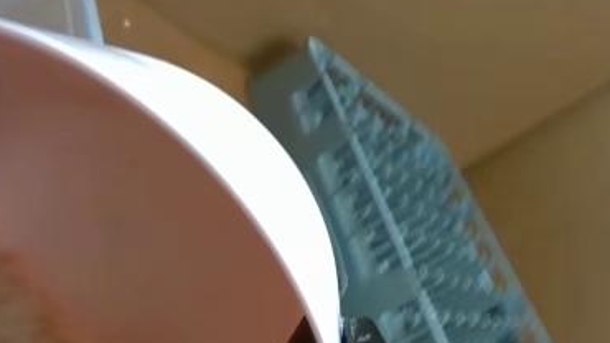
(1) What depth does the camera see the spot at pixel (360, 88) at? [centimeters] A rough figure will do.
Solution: 82 centimeters
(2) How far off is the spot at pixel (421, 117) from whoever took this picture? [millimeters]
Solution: 1004 millimeters
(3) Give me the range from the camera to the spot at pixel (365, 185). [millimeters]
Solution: 585 millimeters
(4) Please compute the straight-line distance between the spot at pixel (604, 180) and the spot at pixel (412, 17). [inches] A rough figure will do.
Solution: 24 inches
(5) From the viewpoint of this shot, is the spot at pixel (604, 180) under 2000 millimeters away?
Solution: Yes
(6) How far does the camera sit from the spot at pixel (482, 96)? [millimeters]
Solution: 1001 millimeters
